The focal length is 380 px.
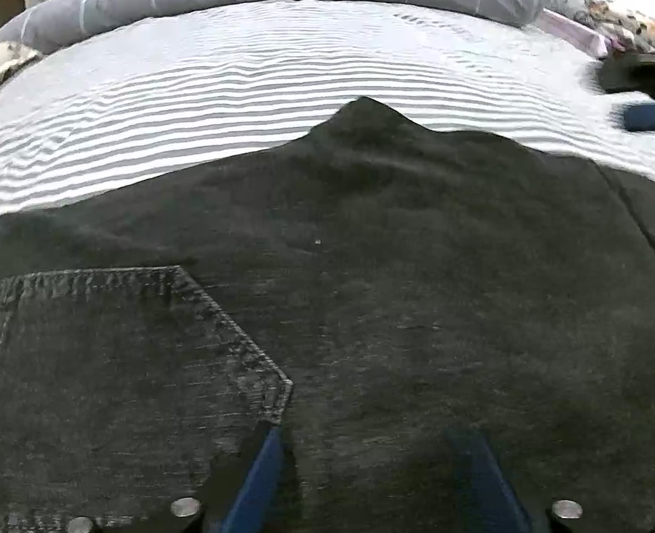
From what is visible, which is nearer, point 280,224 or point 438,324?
point 438,324

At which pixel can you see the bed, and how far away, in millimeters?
(247,78), 326 millimeters

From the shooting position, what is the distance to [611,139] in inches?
12.76

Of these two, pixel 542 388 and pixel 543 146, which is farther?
pixel 543 146

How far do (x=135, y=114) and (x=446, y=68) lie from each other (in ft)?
1.070

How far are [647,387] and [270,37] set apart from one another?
532 millimetres

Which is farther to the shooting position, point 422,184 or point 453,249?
point 422,184

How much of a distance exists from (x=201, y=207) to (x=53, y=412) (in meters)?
0.109

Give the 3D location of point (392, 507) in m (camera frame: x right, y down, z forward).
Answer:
(0.018, 0.071, 0.095)

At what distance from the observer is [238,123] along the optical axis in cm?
25.7

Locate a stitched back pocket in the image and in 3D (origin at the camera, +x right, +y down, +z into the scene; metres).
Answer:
(118, 397), at (-0.075, 0.042, 0.114)

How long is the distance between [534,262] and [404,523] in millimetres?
134

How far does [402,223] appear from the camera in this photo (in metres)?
0.176

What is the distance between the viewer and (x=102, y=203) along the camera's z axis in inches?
6.82

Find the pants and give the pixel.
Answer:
(372, 297)

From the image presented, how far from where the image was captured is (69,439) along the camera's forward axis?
0.329 feet

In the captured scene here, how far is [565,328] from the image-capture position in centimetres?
14.0

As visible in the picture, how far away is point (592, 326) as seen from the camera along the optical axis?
14.3cm

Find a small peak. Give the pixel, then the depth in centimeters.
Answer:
(369, 110), 23.5 centimeters

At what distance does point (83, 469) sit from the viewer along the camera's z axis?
0.095 metres

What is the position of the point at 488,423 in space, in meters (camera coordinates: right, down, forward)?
(0.054, 0.052, 0.113)
